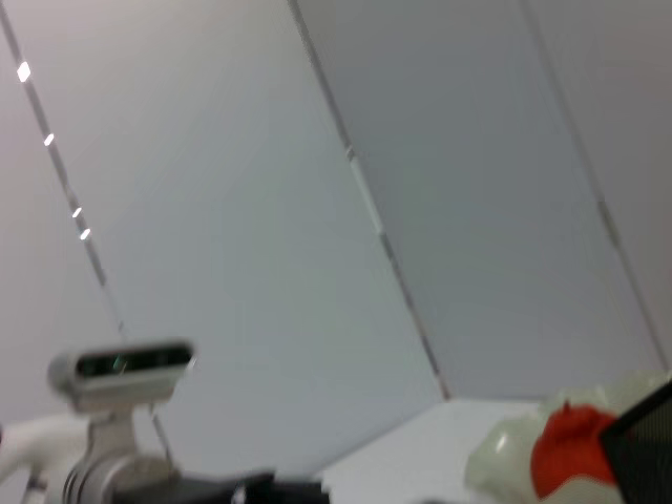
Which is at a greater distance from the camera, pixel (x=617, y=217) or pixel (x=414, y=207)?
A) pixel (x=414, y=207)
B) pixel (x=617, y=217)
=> A)
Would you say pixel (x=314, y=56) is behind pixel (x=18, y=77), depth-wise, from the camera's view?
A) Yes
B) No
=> A)
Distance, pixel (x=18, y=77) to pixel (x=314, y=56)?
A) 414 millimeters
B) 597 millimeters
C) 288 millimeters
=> A)
